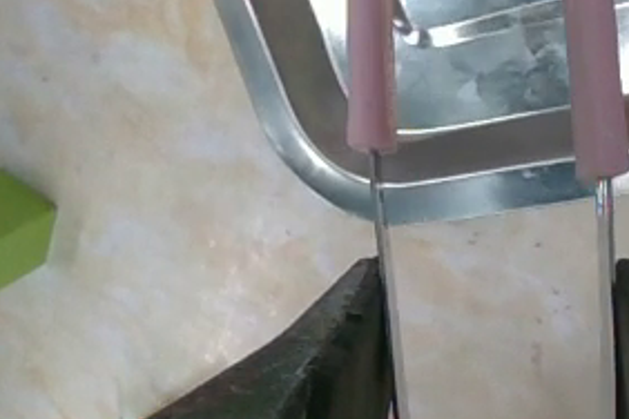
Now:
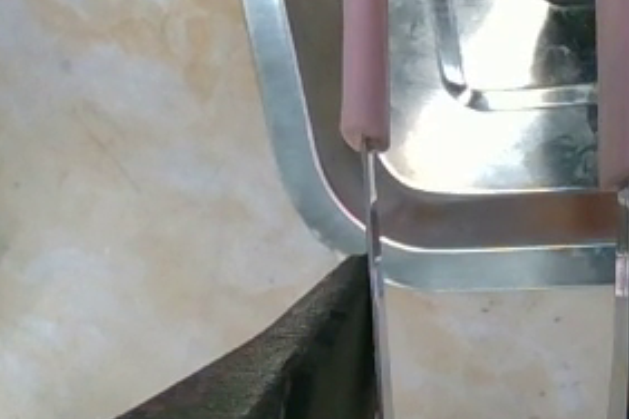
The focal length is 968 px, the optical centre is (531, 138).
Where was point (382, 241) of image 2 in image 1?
[362, 183]
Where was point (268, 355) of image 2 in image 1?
on the gripper
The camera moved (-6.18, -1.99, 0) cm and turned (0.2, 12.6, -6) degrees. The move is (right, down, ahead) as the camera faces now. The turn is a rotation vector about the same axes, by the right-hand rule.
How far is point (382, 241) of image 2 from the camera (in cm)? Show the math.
Same point in image 1: (362, 183)
Lens distortion: small
Without the rotation = (362, 183) rotated by (-0.2, -12.6, 6) degrees = (126, 159)
Parallax in x = 126 - 382 = -256 px
Pixels from centre = 126 - 531 = -405 px
Depth = (focal length · move right - pixels from centre · move ahead) / parallax = (968 · (-6.18) - (-405) · 0) / (-256) = (-5982.24 - 0) / (-256) = -5982.24 / (-256) = 23.4 cm
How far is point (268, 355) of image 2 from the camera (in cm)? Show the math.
Same point in image 1: it moves with the camera, so can't triangulate
Depth ≈ 10.1 cm
